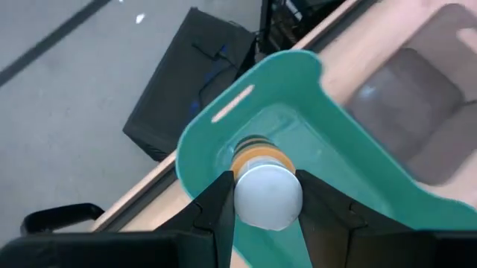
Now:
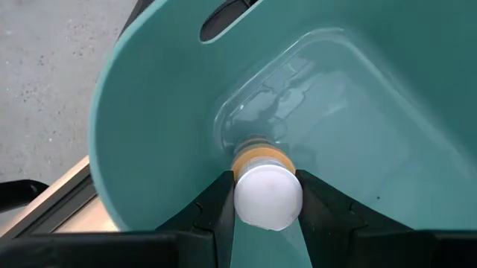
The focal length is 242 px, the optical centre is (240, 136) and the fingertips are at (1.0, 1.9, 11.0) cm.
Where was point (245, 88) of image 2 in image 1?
[234, 138]
